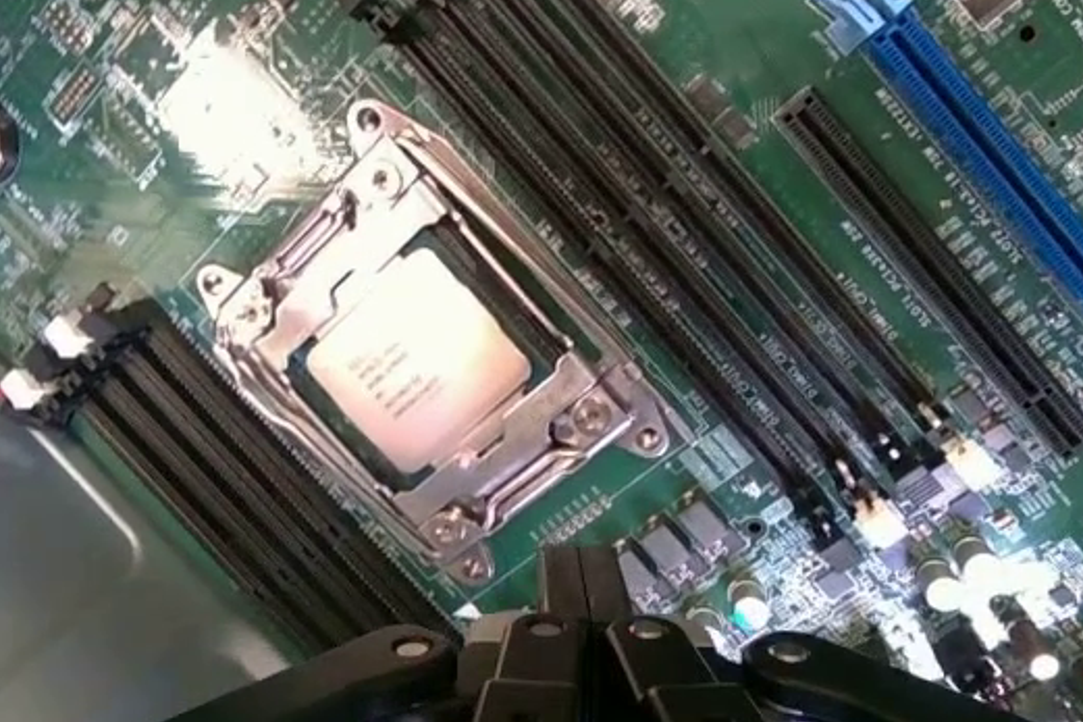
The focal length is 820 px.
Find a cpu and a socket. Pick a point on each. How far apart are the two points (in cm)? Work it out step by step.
Cpu: at (410, 367), depth ≈ 18.6 cm
Socket: at (275, 306), depth ≈ 19.2 cm
Gap across the image ≈ 3.6 cm
Depth gap = 19.2 - 18.6 = 0.6 cm
Total distance = sqrt(gap across the image^2 + depth gap^2) = sqrt(3.6^2 + 0.6^2) = 3.6 cm
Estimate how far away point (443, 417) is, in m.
0.187
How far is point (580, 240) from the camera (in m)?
0.174
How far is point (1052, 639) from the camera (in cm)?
18.0
